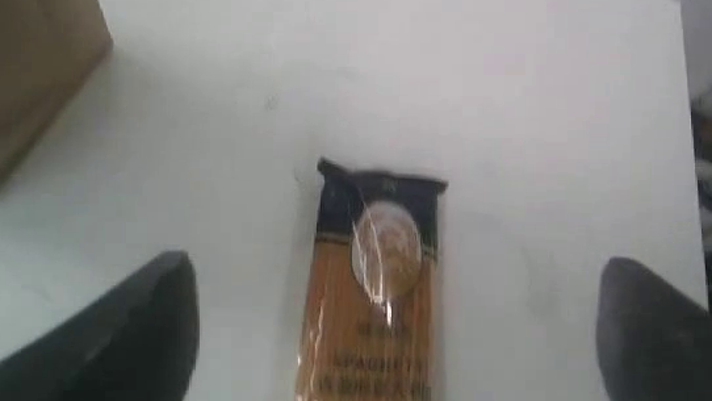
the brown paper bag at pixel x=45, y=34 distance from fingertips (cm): 32.3
